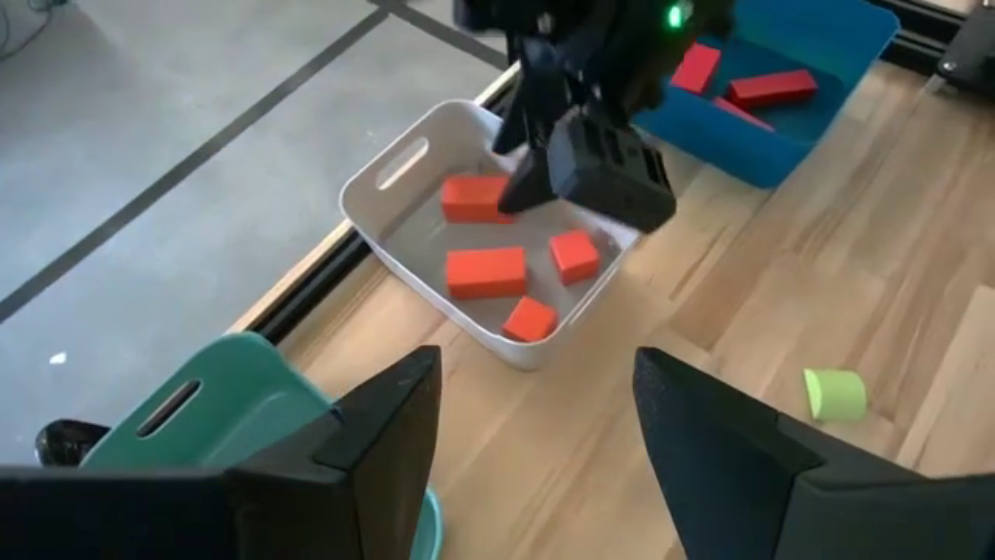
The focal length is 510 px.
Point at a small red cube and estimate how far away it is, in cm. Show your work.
Pixel: (571, 246)
Opposite edges: (567, 232), (583, 279)
Apparent span = √((583 − 567)² + (279 − 232)²) = 50 px
Physical span ≈ 3.9 cm
Depth = focal length × physical span / apparent span = 510 × 3.9 / 50 = 39.8 cm
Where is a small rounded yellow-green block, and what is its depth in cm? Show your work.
Pixel: (837, 391)
Opposite edges: (835, 369), (835, 420)
Apparent span = 420 − 369 = 51 px
Physical span ≈ 3.5 cm
Depth = focal length × physical span / apparent span = 510 × 3.5 / 51 = 35.0 cm
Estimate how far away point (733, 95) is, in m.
0.471
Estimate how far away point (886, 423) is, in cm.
34.1
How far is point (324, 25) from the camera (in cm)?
195.5
